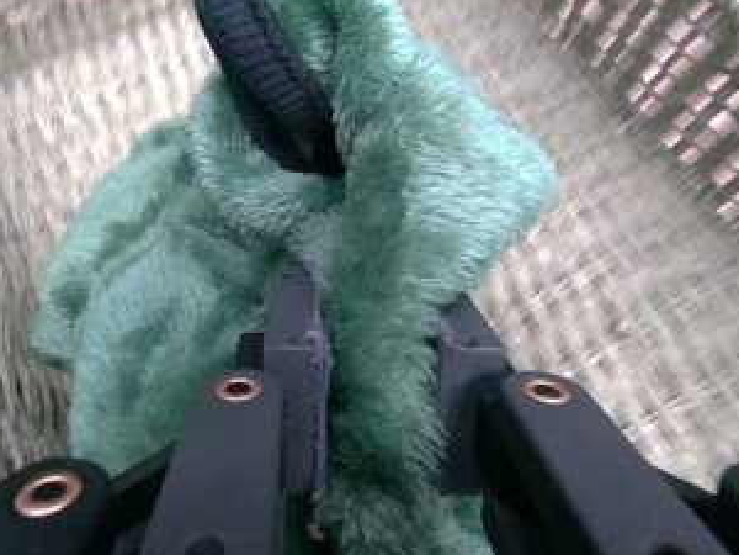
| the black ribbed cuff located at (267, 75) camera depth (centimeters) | 10.1 |
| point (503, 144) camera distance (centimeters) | 9.4 |
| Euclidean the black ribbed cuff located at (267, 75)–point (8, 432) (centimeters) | 12.7 |
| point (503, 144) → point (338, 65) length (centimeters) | 3.4 |
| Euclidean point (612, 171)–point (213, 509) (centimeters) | 22.1 |
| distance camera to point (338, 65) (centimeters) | 10.1 |
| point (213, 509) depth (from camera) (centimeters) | 5.2 |
